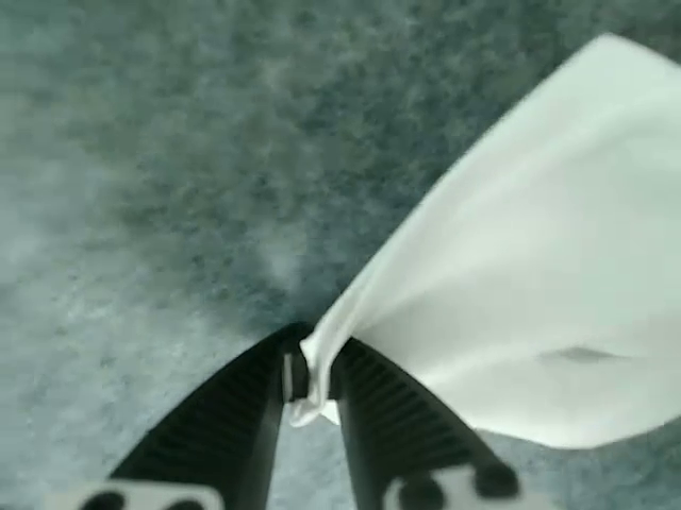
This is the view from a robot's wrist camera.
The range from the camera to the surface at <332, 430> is 5.7in.
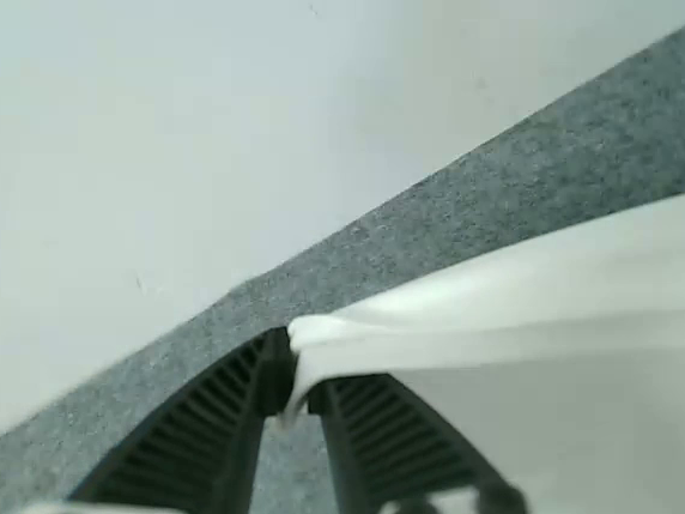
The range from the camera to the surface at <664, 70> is 11.3in.
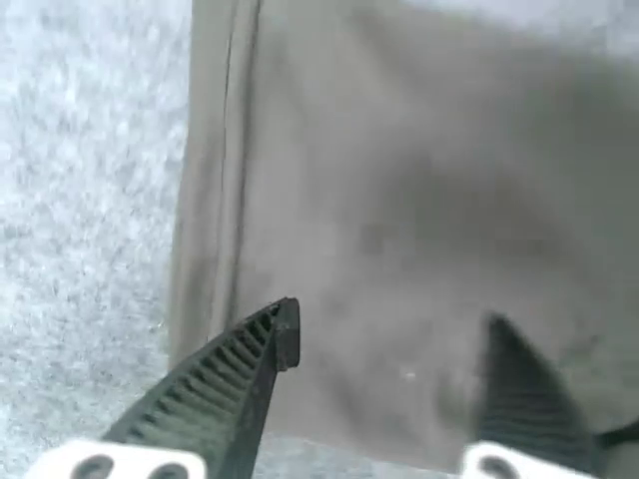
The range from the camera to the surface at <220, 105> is 5.8in.
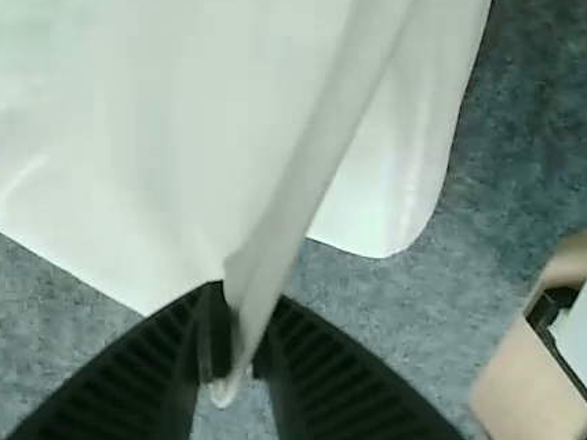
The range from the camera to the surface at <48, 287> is 8.1in.
